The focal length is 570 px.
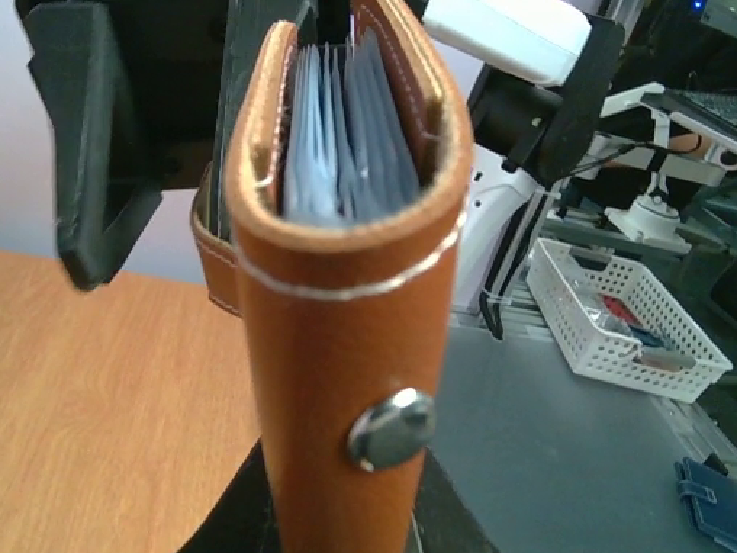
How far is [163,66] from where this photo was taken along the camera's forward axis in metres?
0.16

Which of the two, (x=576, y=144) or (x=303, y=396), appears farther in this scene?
(x=576, y=144)

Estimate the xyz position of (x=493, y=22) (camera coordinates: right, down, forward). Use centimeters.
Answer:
(7.5, -15.2, 33.8)

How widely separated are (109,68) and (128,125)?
20mm

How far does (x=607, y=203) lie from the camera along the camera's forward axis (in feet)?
4.63

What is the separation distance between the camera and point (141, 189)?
6.61 inches

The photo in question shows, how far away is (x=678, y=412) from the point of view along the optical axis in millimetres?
826

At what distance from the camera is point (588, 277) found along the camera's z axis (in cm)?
102.9

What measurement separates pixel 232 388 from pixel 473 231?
324mm

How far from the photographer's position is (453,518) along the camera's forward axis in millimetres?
65

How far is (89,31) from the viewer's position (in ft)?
0.46

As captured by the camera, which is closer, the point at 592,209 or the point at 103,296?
the point at 103,296

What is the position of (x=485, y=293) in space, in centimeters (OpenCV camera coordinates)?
(17.8, 2.6, 88.2)

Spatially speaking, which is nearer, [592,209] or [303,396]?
[303,396]

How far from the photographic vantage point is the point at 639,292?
39.66 inches

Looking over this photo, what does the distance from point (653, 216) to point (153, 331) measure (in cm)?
115.3

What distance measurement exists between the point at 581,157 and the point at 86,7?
402 mm

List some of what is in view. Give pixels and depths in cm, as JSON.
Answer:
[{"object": "metal snap", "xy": [389, 430], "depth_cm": 4.6}]
